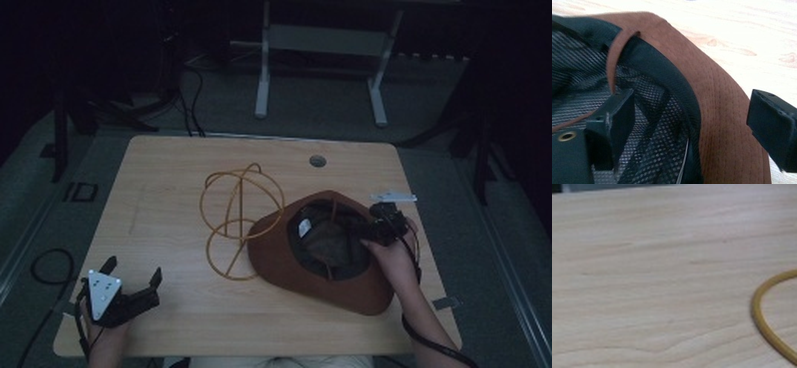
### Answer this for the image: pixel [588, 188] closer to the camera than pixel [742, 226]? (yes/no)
no

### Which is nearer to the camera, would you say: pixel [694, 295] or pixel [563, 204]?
Pixel [694, 295] is in front.

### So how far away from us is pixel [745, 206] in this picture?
The depth is 19.5 inches.

